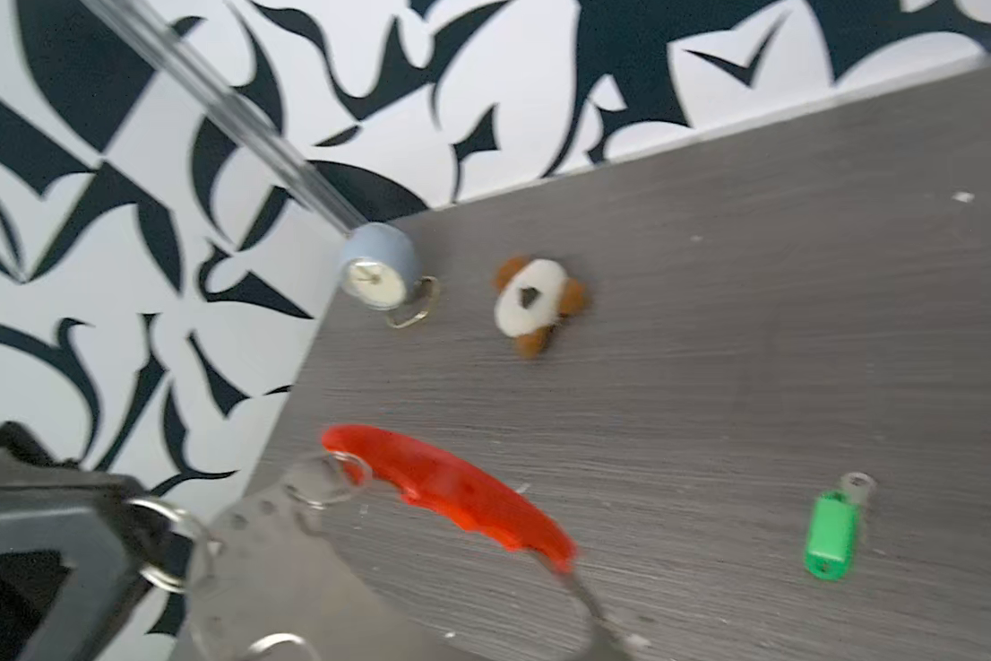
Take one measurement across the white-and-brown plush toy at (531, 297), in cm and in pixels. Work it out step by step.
True size: about 7.7 cm
Opposite edges: (500, 330), (562, 267)
Size in the image = sqrt((562 - 500)^2 + (330 - 267)^2) = 88 px
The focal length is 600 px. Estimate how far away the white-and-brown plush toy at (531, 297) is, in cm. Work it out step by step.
Depth = focal length * true size / size in the image = 600 * 7.7 / 88 = 52.5 cm
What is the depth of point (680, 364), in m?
0.457
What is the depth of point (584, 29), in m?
0.542
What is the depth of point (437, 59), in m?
0.627
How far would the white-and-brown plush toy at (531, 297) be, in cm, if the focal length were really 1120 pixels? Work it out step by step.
Depth = focal length * true size / size in the image = 1120 * 7.7 / 88 = 98.0 cm
